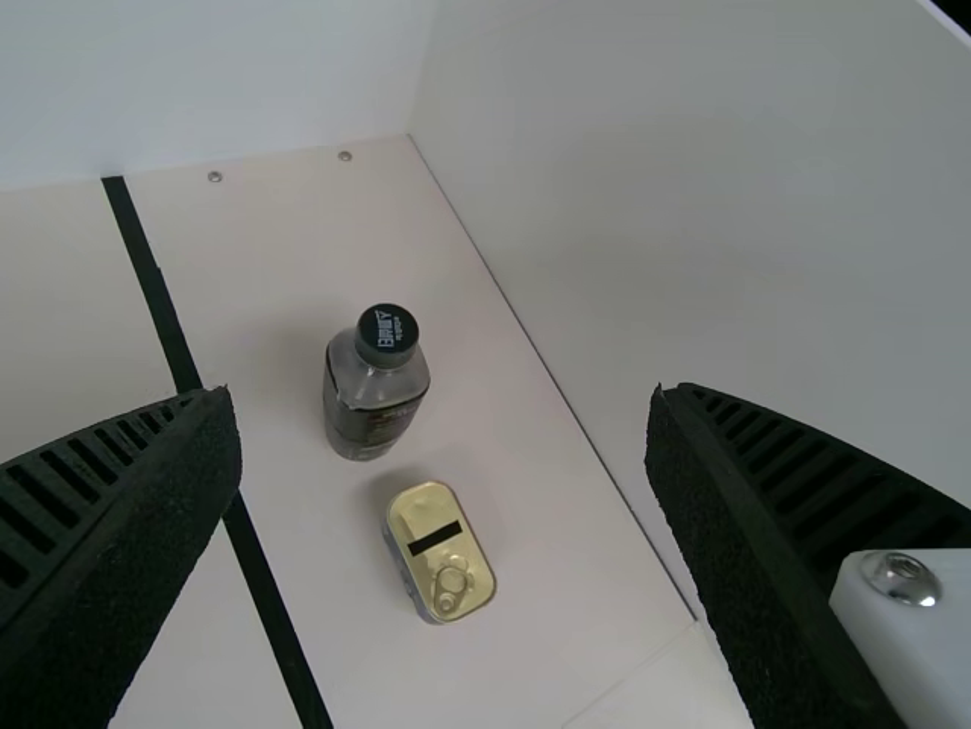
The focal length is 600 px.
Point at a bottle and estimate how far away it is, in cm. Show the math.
Location: (375, 371)
Opposite edges: (323, 382), (428, 382)
Size in the image = 428 - 323 = 105 px
True size ≈ 7.4 cm
Depth = focal length × true size / size in the image = 600 × 7.4 / 105 = 42.3 cm
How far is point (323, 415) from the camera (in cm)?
51.2
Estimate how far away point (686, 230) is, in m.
0.415
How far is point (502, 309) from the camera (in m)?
0.621
